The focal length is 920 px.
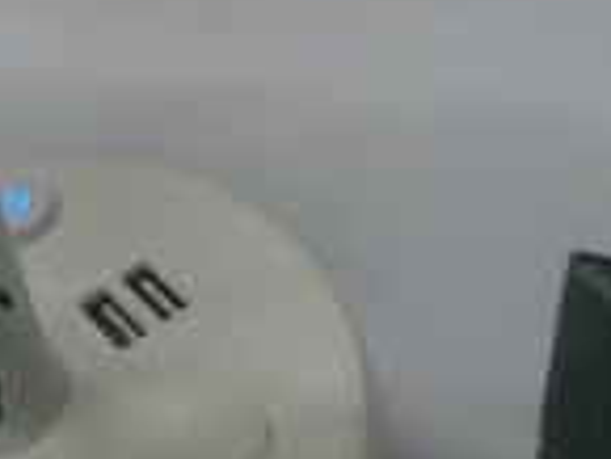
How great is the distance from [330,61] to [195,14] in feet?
0.147

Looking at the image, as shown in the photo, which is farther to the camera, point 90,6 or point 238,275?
point 90,6

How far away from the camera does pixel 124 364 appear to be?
142 millimetres

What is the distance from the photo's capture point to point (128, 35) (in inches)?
10.12

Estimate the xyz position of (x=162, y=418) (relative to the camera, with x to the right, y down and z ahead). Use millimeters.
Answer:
(-22, 29, 135)

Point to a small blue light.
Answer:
(14,204)

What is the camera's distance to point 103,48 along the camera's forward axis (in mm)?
253

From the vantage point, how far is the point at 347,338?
148 millimetres

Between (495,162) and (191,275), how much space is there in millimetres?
93

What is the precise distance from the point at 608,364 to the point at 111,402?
0.246ft

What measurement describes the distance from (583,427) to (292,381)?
0.178 feet

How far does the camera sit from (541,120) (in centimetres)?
23.1

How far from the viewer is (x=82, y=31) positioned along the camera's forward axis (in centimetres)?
25.9

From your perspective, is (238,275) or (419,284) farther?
(419,284)

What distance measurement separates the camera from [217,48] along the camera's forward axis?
252mm

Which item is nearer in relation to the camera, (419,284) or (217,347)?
(217,347)

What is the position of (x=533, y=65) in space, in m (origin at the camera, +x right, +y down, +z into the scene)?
(0.057, -0.042, 0.246)

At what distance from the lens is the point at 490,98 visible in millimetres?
237
